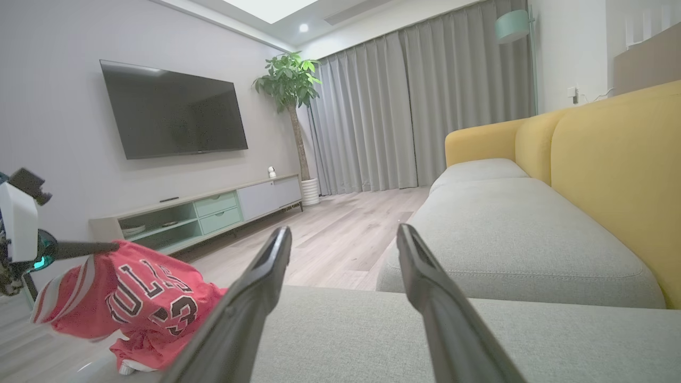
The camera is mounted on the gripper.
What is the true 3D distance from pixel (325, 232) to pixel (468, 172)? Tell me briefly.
Between pixel (325, 232) and pixel (468, 172), the distance is 1.22 metres.

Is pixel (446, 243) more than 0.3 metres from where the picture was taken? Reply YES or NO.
YES

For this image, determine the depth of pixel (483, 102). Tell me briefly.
From where the picture was taken, pixel (483, 102) is about 3.21 metres away.

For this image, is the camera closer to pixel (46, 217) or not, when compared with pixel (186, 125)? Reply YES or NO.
YES

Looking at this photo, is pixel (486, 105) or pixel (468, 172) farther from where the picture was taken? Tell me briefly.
From the camera's viewpoint, the farther of pixel (486, 105) and pixel (468, 172) is pixel (486, 105).

